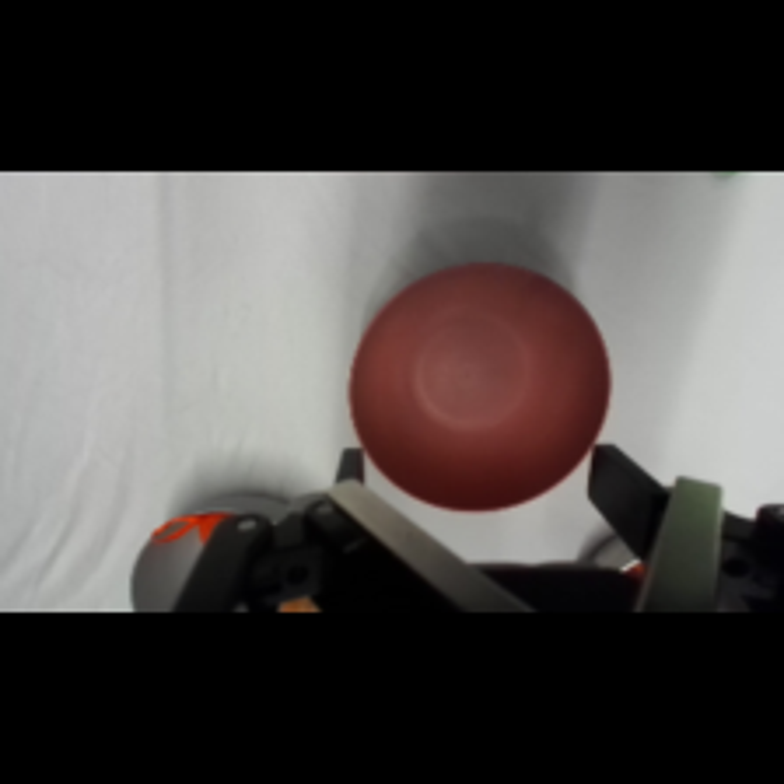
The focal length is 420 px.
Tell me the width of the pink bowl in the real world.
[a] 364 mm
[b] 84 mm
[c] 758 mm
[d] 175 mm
[d]

